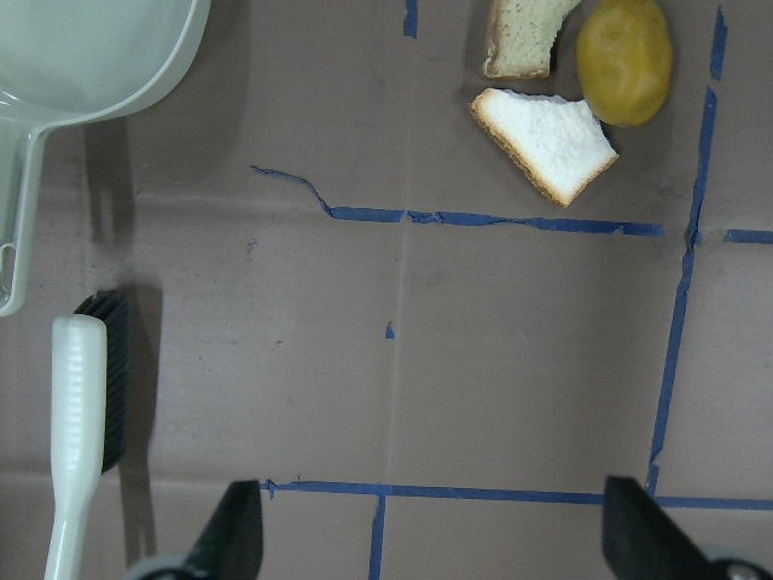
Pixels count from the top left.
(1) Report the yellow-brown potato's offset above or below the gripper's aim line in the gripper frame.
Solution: 19.1 centimeters up
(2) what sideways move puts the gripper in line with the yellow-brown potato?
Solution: 14.8 centimeters right
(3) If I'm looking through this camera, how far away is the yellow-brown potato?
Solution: 38.7 centimeters
